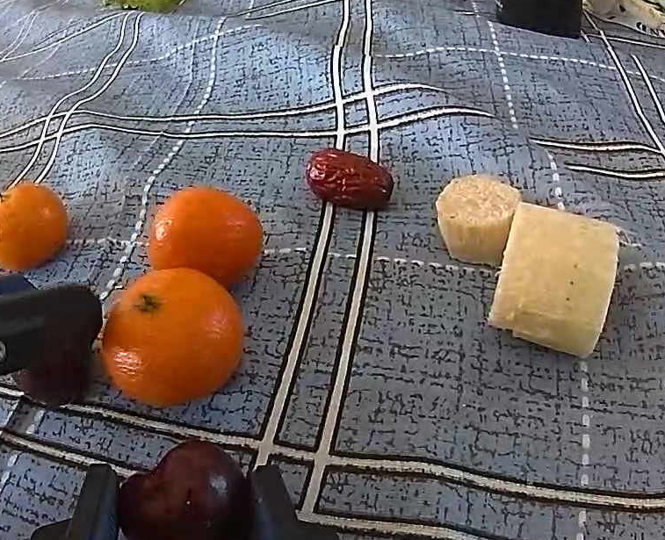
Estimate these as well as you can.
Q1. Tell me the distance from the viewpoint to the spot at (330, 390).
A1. In this image, the depth of the spot at (330, 390) is roughly 14.2 centimeters.

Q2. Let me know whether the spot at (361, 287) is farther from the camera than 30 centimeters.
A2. No.

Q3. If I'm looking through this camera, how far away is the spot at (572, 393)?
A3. Looking through the camera, the spot at (572, 393) is about 13.6 centimeters away.

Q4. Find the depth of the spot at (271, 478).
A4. Looking through the camera, the spot at (271, 478) is about 10.6 centimeters away.

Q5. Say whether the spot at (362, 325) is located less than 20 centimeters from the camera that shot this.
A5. Yes.

